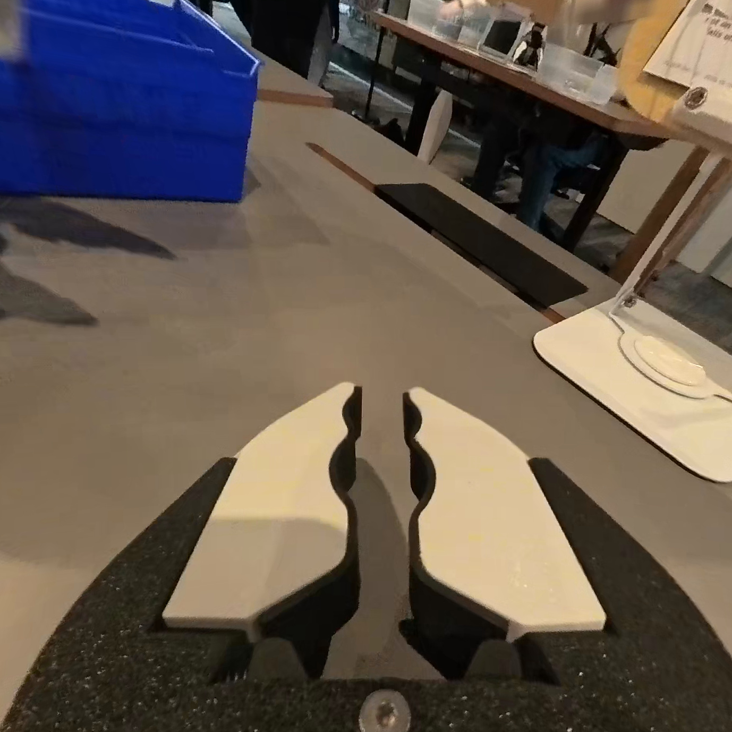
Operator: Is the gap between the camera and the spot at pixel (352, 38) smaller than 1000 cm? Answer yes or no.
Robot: yes
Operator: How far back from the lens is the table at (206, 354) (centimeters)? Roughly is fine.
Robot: Relative to the camera, the table at (206, 354) sits at a depth of 25 cm.
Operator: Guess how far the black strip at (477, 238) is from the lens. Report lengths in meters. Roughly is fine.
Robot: From the viewpoint of this photo, the black strip at (477, 238) is 0.49 m away.
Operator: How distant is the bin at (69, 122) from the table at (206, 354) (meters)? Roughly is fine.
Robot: The table at (206, 354) and the bin at (69, 122) sit about 0.19 m from each other.
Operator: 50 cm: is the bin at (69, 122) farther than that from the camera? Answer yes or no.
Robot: no
